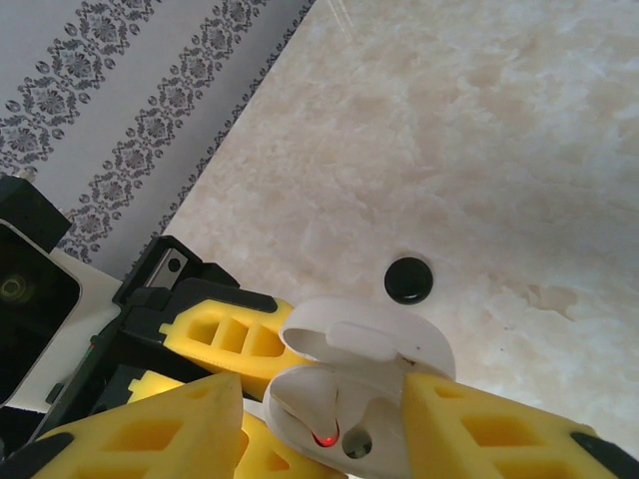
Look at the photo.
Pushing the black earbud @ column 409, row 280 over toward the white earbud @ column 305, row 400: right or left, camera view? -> left
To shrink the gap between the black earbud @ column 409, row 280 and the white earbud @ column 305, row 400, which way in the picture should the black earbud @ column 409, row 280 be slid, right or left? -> left
